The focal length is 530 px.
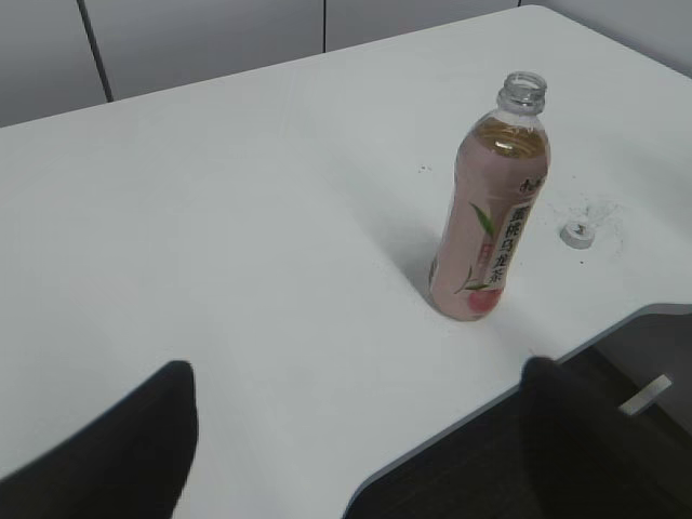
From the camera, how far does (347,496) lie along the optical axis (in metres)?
0.355

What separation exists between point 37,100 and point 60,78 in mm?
39

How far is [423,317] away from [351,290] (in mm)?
67

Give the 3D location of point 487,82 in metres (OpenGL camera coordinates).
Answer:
(0.197, 0.222, -0.747)

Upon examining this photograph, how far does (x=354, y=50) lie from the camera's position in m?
0.806

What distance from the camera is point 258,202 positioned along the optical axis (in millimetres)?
555

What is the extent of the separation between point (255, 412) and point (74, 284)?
209mm

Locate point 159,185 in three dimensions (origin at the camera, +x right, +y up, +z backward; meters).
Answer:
(-0.198, 0.060, -0.567)

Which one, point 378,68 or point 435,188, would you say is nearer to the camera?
point 435,188

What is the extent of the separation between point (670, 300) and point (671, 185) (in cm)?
17.6

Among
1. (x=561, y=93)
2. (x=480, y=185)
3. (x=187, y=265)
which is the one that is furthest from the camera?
(x=561, y=93)

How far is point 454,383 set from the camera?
16.35 inches

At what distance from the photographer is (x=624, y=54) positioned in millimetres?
815

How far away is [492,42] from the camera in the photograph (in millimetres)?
835

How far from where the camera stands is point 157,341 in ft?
1.423

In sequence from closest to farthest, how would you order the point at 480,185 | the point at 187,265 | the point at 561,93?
the point at 480,185
the point at 187,265
the point at 561,93

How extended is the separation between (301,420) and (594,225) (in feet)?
1.174

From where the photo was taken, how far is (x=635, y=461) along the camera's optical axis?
0.259ft

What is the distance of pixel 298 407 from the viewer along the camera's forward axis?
1.305 feet

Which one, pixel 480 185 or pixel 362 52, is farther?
pixel 362 52

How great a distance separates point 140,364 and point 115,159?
0.277m

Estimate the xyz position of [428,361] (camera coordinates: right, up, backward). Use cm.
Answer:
(6.6, -9.6, -42.8)
